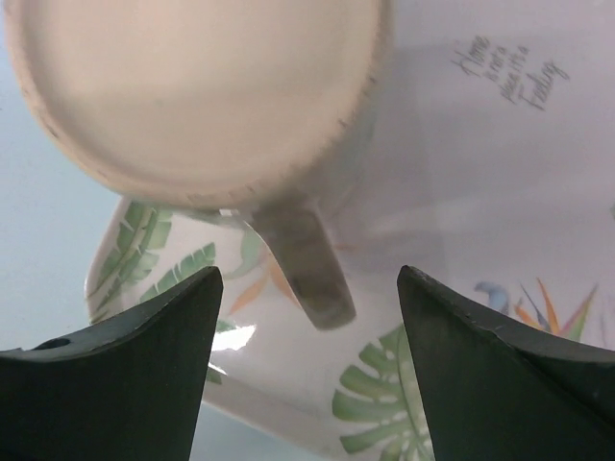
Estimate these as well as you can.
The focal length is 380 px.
The estimated depth of the surface at (150, 322) from the camera is 8.9 cm.
Measured in 3D, the distance from the surface at (366, 64) to the surface at (441, 321) is 7.0 cm.
Ranking the surface at (366, 64) and the surface at (441, 321) by depth, the farther comes out as the surface at (441, 321).
